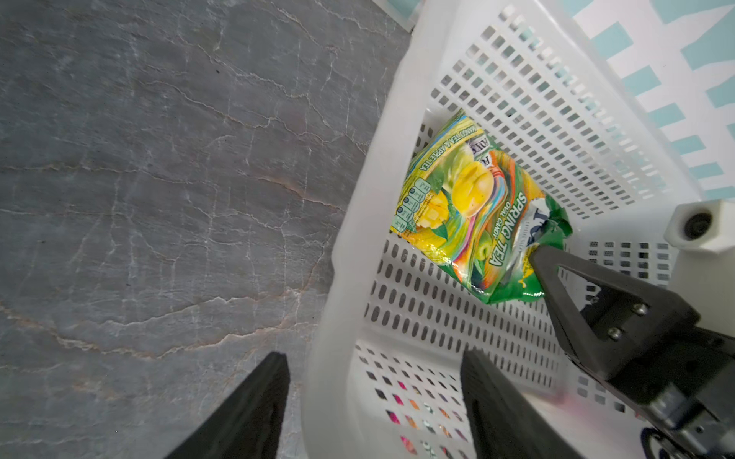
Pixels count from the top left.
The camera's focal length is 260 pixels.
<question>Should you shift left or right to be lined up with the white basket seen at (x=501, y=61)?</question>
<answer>Right.</answer>
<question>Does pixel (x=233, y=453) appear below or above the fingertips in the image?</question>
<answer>Below.</answer>
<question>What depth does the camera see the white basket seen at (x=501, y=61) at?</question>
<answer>Roughly 192 millimetres.</answer>
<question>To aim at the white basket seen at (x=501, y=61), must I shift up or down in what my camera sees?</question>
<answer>Up.</answer>
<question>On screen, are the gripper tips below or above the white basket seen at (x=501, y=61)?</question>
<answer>Below.</answer>
